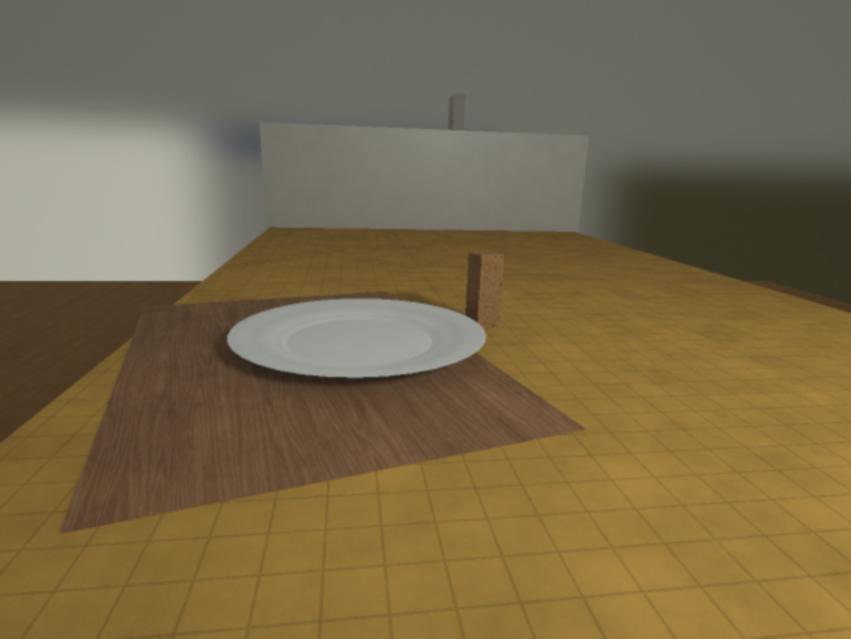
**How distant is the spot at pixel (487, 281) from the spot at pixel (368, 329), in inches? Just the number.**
6

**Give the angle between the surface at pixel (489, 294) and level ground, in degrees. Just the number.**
90

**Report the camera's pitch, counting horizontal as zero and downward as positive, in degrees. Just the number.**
16

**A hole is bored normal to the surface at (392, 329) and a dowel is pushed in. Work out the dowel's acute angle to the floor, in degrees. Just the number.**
90

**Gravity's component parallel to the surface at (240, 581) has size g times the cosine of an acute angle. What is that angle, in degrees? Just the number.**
90

